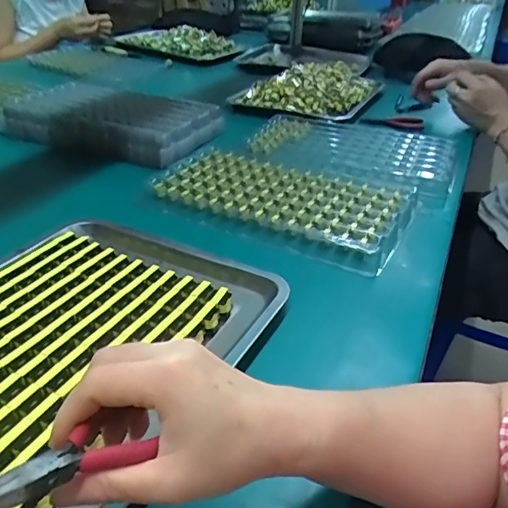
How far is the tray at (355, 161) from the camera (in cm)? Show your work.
Edge pixels: (266, 123), (454, 178)
Real size ≈ 33.6 cm
Size in pixels = √((454 - 266)² + (178 - 123)²) = 196 px
Focal length ≈ 490 px
Depth = focal length × real size / size in pixels = 490 × 33.6 / 196 = 84.0 cm
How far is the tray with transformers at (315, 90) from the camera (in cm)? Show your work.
Edge pixels: (228, 101), (383, 84)
Real size ≈ 36.6 cm
Size in pixels = √((383 - 228)² + (101 - 84)²) = 156 px
Depth = focal length × real size / size in pixels = 490 × 36.6 / 156 = 115.0 cm
